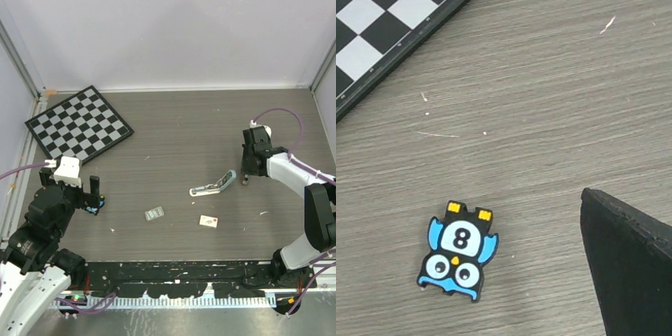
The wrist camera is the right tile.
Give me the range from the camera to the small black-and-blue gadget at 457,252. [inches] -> 13.2 inches
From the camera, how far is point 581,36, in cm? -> 42.0 centimeters
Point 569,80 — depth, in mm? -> 404 millimeters
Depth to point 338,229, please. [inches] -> 14.2 inches
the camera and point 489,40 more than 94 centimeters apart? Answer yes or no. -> No
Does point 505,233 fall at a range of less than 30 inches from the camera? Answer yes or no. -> Yes
